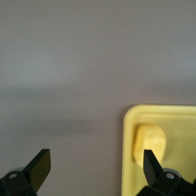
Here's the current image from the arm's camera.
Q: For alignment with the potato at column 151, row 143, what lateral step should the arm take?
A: 9.9 centimetres right
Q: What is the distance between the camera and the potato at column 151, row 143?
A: 31.6 centimetres
